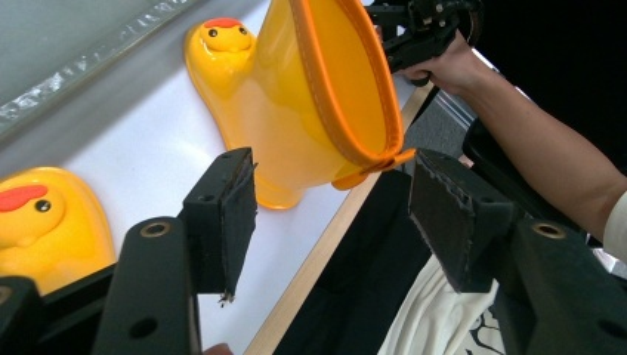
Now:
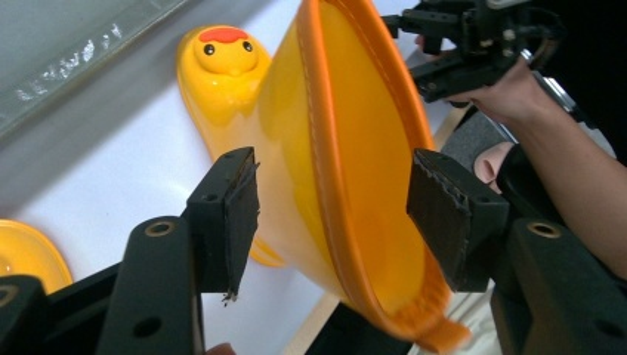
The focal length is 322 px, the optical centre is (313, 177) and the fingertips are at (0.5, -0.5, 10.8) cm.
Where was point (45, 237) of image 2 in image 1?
[83, 183]
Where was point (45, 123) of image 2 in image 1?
[79, 99]
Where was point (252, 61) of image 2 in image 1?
[246, 42]
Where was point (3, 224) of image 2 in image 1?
[52, 170]
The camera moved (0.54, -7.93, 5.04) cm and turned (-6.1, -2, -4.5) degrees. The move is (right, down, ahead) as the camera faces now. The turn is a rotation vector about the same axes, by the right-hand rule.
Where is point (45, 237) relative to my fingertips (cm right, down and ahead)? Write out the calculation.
Match in image 1: (83, 183)
Lens distortion: small
With the camera's turn undone = (83, 183) rotated by (6.1, 2, 4.5) degrees = (100, 132)
Shift in y = 132 - 237 = -105 px
Pixels from centre = 132 - 177 = -45 px
Depth = (focal length * move down - pixels from centre * move ahead) / shift = (322 * (-7.93) - (-45) * 5.04) / (-105) = (-2553.46 - (-226.8)) / (-105) = -2326.66 / (-105) = 22.2 cm
Right of the camera ~ -18.7 cm
Down from the camera ~ 4.1 cm
Offset = (right, down, depth) - fingertips = (-18.7, 4.1, 22.2) - (0.5, -0.5, 10.8) = (-19.2, 4.6, 11.4) cm
If I closed now, would that point be between the fingertips? no
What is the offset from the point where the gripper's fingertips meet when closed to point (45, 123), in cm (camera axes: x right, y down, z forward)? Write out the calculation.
Match in image 1: (79, 99)
Lens distortion: small
With the camera's turn undone = (79, 99) rotated by (6.1, 2, 4.5) degrees = (96, 46)
Shift in y = 46 - 123 = -77 px
Pixels from centre = 46 - 177 = -131 px
Depth = (focal length * move down - pixels from centre * move ahead) / shift = (322 * (-7.93) - (-131) * 5.04) / (-77) = (-2553.46 - (-660.24)) / (-77) = -1893.22 / (-77) = 24.6 cm
Right of the camera ~ -20.8 cm
Down from the camera ~ -4.2 cm
Offset = (right, down, depth) - fingertips = (-20.8, -4.2, 24.6) - (0.5, -0.5, 10.8) = (-21.3, -3.7, 13.8) cm
If I closed now, would that point be between the fingertips? no
